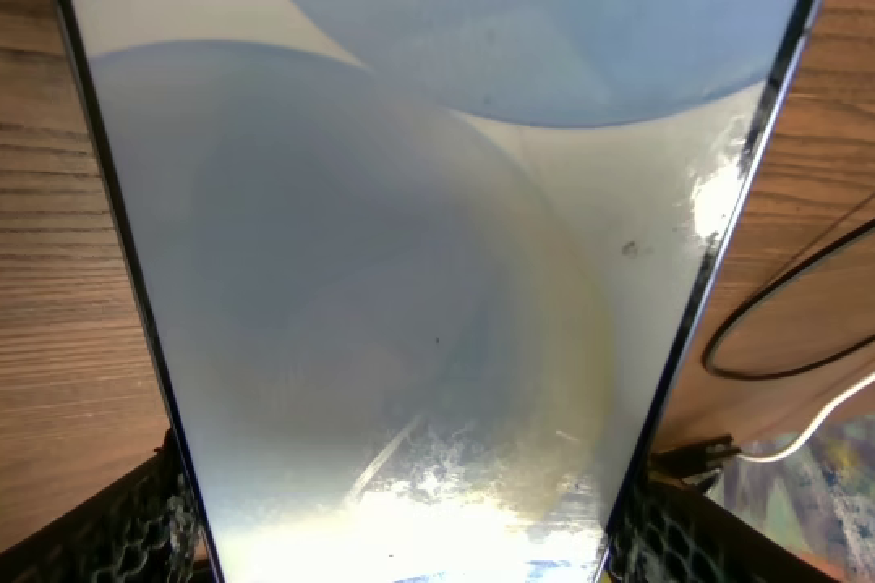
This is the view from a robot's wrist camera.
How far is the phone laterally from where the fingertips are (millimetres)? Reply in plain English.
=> Roughly 3mm to the right for the phone.
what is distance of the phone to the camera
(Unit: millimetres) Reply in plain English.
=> Somewhere near 65mm.
